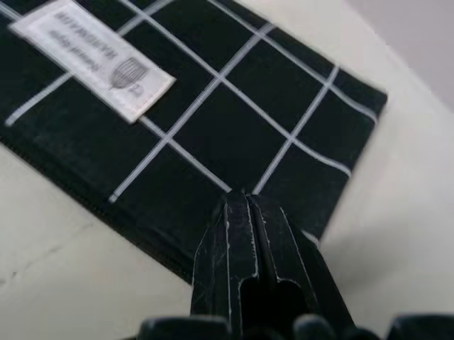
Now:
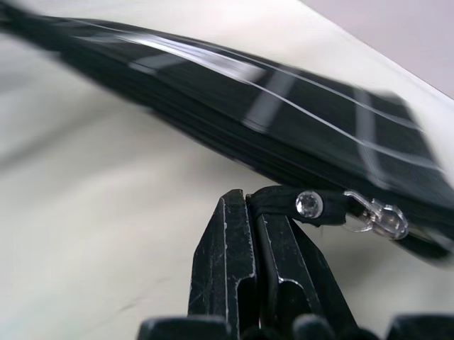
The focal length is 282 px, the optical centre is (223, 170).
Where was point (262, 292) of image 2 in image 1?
on the gripper
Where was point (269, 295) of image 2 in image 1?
on the gripper
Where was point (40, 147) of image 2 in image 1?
out of view
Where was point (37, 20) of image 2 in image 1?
out of view
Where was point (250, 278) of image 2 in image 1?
on the gripper
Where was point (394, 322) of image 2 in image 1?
on the gripper
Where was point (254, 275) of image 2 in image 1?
on the gripper
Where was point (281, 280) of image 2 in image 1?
on the gripper
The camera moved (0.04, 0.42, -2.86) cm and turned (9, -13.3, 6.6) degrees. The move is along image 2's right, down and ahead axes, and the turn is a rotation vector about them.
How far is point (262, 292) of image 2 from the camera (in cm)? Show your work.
In image 1: it moves with the camera, so can't triangulate
Estimated depth ~ 6.1 cm
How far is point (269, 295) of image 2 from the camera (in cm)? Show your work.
In image 1: it moves with the camera, so can't triangulate
Estimated depth ~ 6.0 cm
